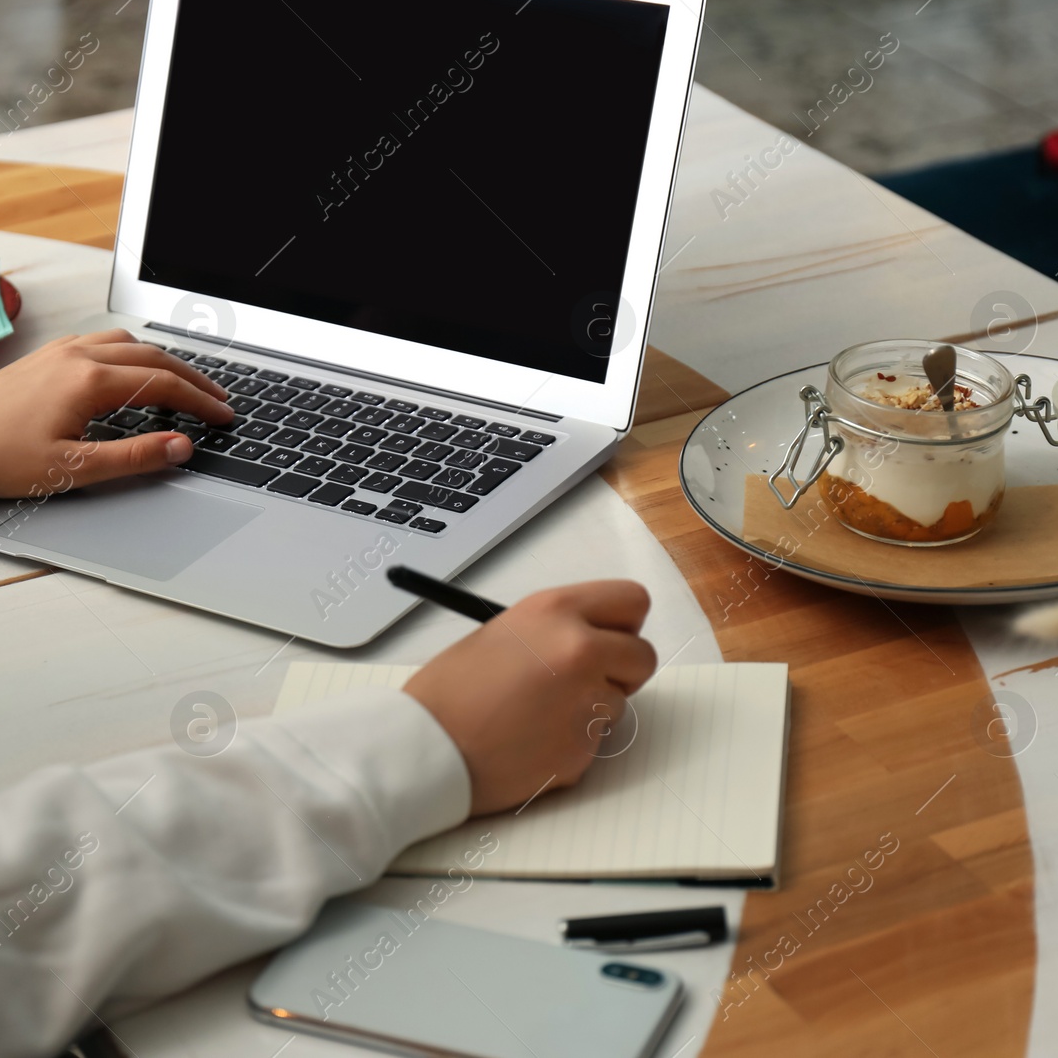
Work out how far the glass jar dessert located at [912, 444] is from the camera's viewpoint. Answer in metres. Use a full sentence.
The glass jar dessert located at [912, 444] has a depth from the camera of 0.915 metres.

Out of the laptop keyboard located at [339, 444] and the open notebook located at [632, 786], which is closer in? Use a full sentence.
Of the laptop keyboard located at [339, 444] and the open notebook located at [632, 786], nearest the camera position is the open notebook.

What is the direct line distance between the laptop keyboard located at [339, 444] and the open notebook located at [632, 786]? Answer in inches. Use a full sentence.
Between the laptop keyboard located at [339, 444] and the open notebook located at [632, 786], the distance is 10.5 inches.

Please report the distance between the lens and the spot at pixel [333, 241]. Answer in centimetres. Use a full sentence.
The spot at pixel [333, 241] lies at roughly 109.0 centimetres from the camera.

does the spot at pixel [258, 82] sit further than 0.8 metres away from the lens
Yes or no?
yes

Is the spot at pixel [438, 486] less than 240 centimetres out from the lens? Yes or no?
yes

